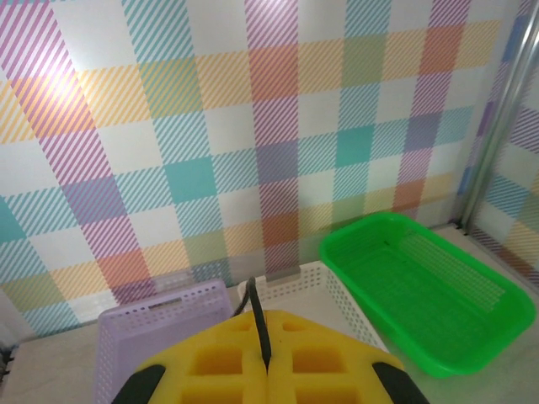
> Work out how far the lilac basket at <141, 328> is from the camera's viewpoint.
about 0.696 meters
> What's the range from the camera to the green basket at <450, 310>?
about 0.697 meters
